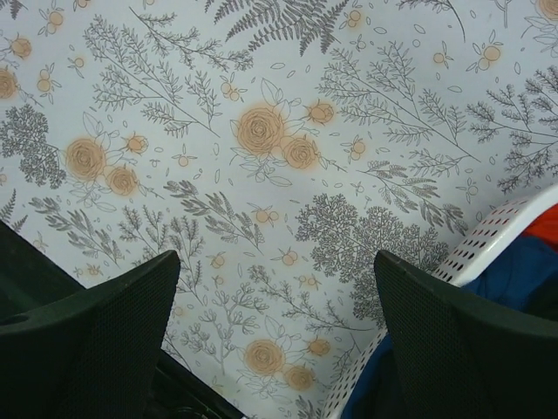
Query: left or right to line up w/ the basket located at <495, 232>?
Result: Right.
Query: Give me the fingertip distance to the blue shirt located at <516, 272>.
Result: 6.8 inches.
